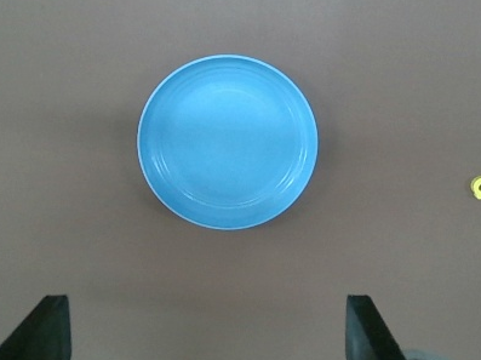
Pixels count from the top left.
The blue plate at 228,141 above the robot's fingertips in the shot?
yes
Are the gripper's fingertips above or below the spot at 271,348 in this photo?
above
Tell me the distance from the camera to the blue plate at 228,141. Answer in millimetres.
533
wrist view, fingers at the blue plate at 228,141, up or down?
up
